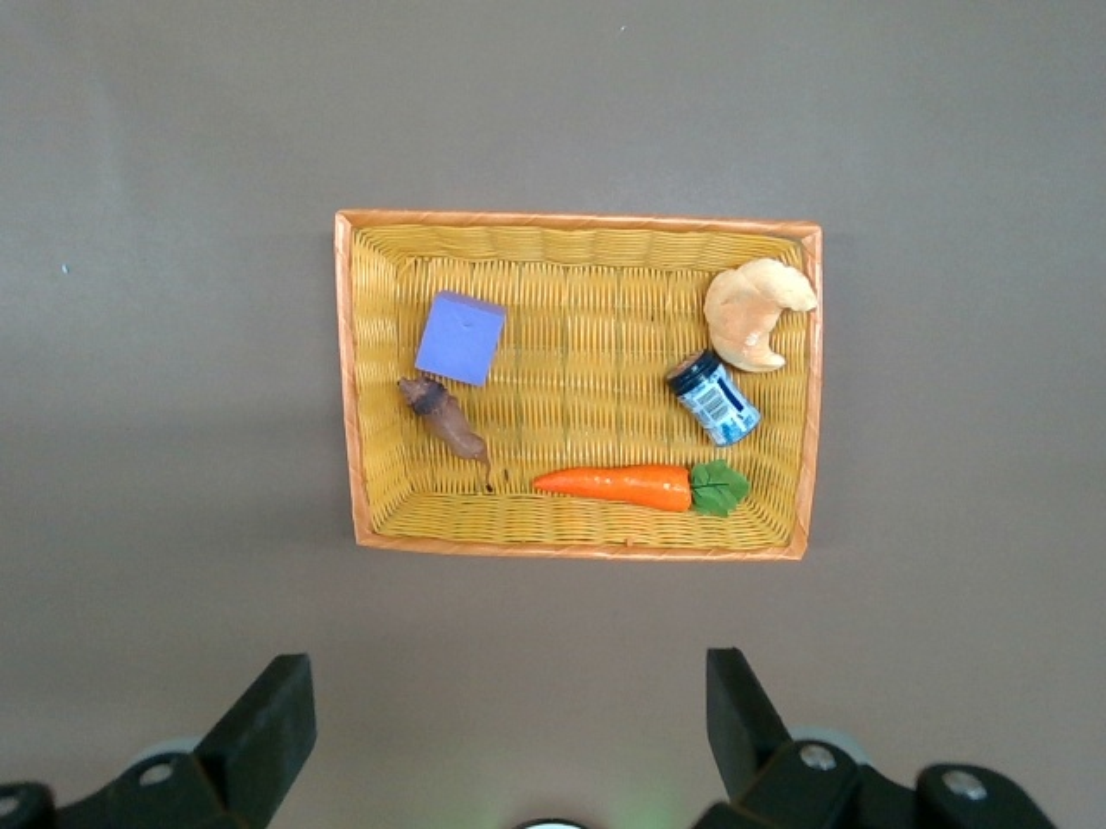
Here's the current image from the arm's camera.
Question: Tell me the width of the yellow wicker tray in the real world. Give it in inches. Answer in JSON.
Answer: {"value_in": 15.4}

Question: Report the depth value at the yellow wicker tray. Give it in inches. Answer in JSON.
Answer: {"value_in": 23.5}

